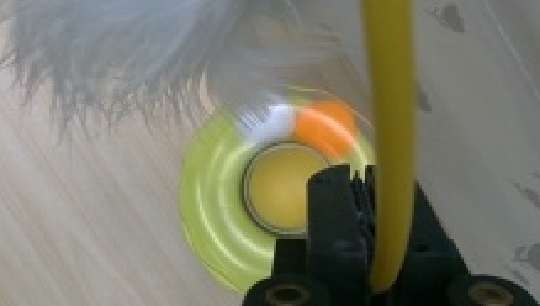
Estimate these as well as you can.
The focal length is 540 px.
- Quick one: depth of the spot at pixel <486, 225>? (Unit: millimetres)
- Approximately 275 mm
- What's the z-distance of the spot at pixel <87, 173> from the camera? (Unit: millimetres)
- Approximately 339 mm
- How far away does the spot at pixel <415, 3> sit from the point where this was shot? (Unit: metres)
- Approximately 0.218 m
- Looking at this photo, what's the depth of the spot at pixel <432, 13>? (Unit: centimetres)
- Approximately 21.0 cm
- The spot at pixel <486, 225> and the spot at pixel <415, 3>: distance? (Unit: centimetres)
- Approximately 12.7 cm
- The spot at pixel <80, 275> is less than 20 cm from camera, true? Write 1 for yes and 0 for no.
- 0
